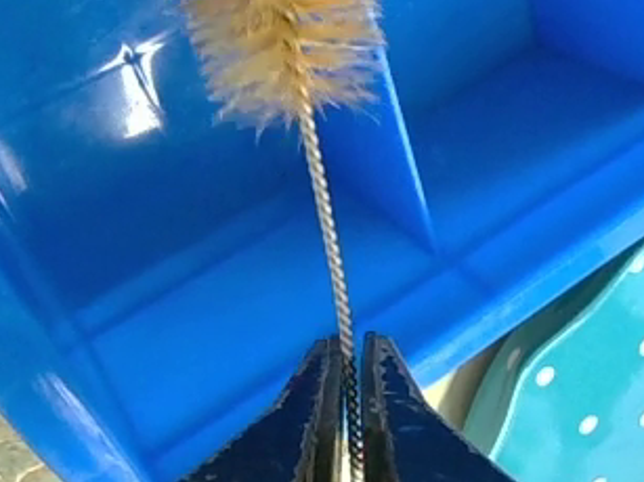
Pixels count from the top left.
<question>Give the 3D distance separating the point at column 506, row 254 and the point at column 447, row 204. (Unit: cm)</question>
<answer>2.5 cm</answer>
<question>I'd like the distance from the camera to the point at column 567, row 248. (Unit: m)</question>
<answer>0.186 m</answer>
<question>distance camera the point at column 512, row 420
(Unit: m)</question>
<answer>0.272 m</answer>
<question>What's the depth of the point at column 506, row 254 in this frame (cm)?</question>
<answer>18.9 cm</answer>
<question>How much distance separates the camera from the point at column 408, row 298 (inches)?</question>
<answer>7.4 in</answer>
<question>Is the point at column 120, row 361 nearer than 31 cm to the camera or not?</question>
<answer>yes</answer>
